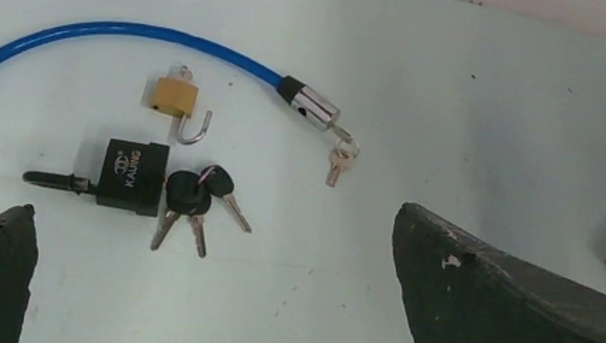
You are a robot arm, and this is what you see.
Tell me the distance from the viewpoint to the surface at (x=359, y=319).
About 47.7 centimeters.
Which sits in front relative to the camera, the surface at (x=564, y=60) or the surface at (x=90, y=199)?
The surface at (x=90, y=199).
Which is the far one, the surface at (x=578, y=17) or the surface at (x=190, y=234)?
The surface at (x=578, y=17).
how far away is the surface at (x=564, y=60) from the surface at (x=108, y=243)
About 57.2 centimeters.
